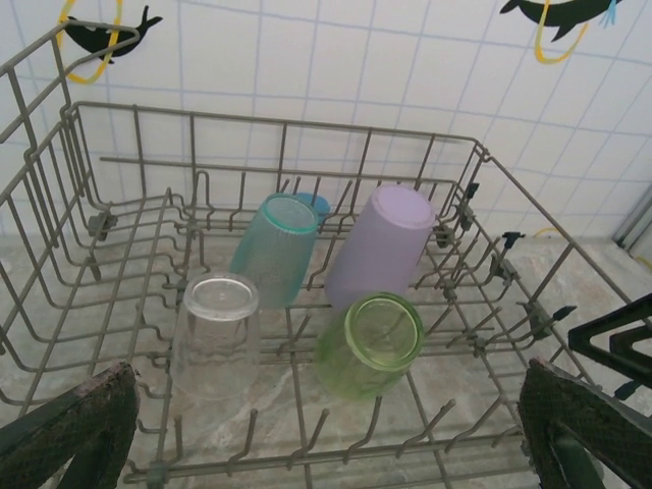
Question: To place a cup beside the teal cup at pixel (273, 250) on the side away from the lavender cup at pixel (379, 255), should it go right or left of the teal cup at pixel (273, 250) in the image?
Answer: Left.

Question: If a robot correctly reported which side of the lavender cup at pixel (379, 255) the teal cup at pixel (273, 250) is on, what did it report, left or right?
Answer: Left.

